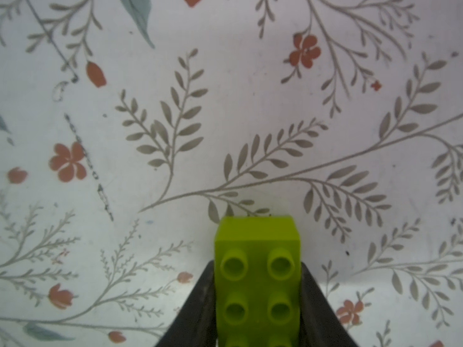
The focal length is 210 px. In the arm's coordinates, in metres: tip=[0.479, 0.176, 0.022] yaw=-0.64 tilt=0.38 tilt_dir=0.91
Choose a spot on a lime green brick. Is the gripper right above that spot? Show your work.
Lime green brick: at (258, 284)
Going straight down, the gripper lands at: (258, 275)
Gap right in the image ≈ 0.000 m
Gap up in the image ≈ 0.007 m (measured parallel to the ground, though from here the point appears below the landing spot)
Image right, in the arm's axes = (cos(yaw), sin(yaw)) = (cos(-0.64), sin(-0.64)) = (0.802, -0.597)
Image up, in the arm's axes = (-sin(yaw), cos(yaw)) = (0.597, 0.802)
Move = gap right × image right + gap up × image up = 0.000 × (0.802, -0.597) + 0.007 × (0.597, 0.802) = (0.004, 0.006) m
New position = tip + move = (0.479, 0.176) + (0.004, 0.006) = (0.483, 0.182) m
Distance to move = √(0.004² + 0.006²) = 0.007 m
Lined up (within 0.02 m)? 0.007 < 0.02, so yes
